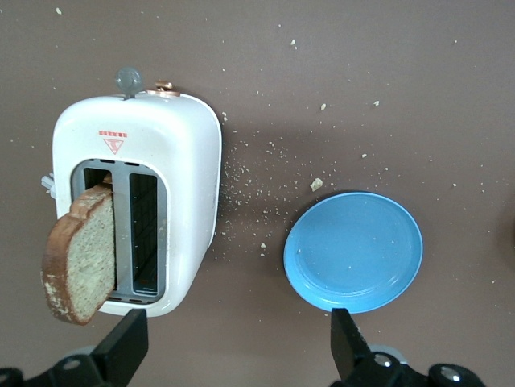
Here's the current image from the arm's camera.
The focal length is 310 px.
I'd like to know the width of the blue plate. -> 19.7 cm
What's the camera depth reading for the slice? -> 24.7 cm
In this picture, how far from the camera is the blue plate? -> 46.6 cm
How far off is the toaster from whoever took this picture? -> 26.2 cm
